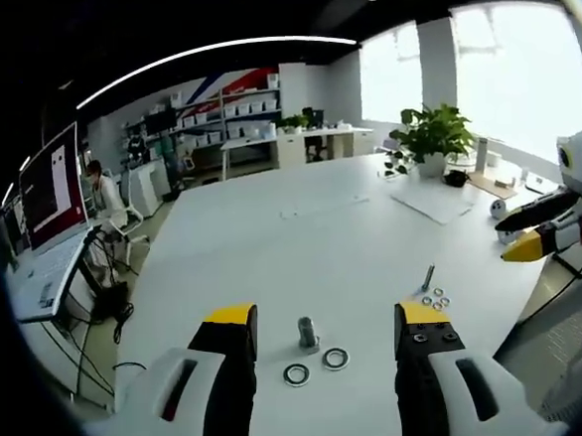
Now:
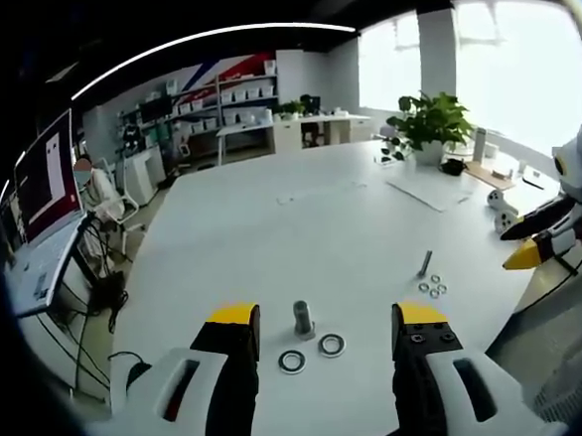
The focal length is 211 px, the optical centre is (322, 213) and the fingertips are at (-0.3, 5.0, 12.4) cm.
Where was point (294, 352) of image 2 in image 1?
[299, 366]
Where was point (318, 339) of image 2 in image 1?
[322, 353]
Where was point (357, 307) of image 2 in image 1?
[360, 321]
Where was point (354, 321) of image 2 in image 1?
[357, 335]
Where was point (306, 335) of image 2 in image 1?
[310, 349]
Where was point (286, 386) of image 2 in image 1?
[290, 398]
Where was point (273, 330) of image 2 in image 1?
[278, 344]
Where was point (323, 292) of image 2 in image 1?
[326, 307]
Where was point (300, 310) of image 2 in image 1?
[304, 325]
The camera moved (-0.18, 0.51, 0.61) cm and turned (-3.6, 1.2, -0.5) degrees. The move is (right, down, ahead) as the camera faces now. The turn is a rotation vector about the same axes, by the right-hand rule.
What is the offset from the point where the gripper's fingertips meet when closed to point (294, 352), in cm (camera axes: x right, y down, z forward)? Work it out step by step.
In image 1: (299, 366)
Lens distortion: too large to triangulate
Depth ≈ 23.6 cm
Right of the camera ≈ -3.8 cm
Down from the camera ≈ 18.8 cm
Offset = (right, down, depth) - fingertips = (-3.8, 18.8, 23.6) - (-0.3, 5.0, 12.4) = (-3.5, 13.8, 11.2) cm
If I closed now, would that point be between the fingertips? no
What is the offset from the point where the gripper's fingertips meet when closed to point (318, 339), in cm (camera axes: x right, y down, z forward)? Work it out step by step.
In image 1: (322, 353)
Lens distortion: too large to triangulate
Depth ≈ 25.5 cm
Right of the camera ≈ -0.6 cm
Down from the camera ≈ 17.5 cm
Offset = (right, down, depth) - fingertips = (-0.6, 17.5, 25.5) - (-0.3, 5.0, 12.4) = (-0.3, 12.5, 13.1) cm
If I closed now, would that point be between the fingertips? no
